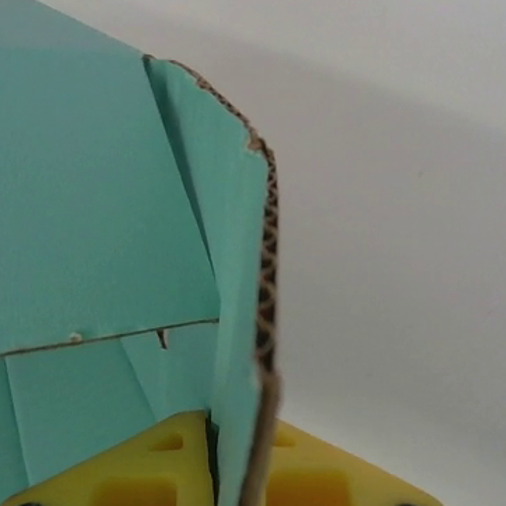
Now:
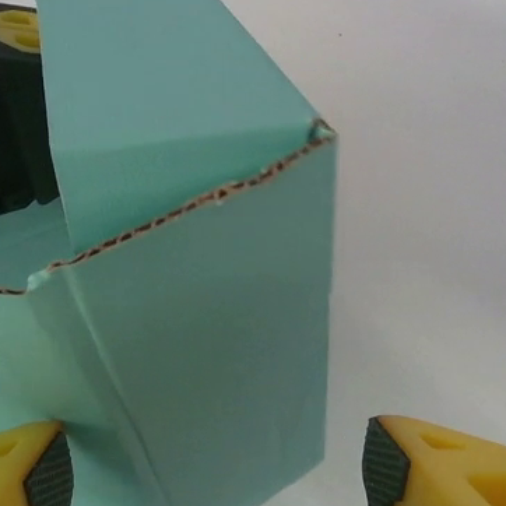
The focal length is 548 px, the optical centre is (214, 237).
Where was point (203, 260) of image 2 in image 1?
moved
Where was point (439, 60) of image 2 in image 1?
[221, 5]
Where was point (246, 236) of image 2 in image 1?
moved
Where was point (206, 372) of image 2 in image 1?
moved
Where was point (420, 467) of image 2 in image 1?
on the gripper
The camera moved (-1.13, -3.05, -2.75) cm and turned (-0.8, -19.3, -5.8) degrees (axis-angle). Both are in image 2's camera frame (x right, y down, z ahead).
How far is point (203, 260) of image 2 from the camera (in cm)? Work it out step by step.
Match in image 1: it moved, so can't triangulate
Depth by eye ~ 8.2 cm
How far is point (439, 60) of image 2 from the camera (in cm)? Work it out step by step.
Match in image 1: (221, 5)
Lens distortion: small
With the camera's turn undone = (221, 5) rotated by (0.8, 19.3, 5.8) degrees = (441, -9)
Shift in y = -9 - 60 = -69 px
Pixels from centre = -9 - 237 = -246 px
Depth = (focal length * move down - pixels from centre * move ahead) / shift = (548 * (-3.05) - (-246) * (-2.75)) / (-69) = (-1671.4 - 676.5) / (-69) = -2347.9 / (-69) = 34.0 cm
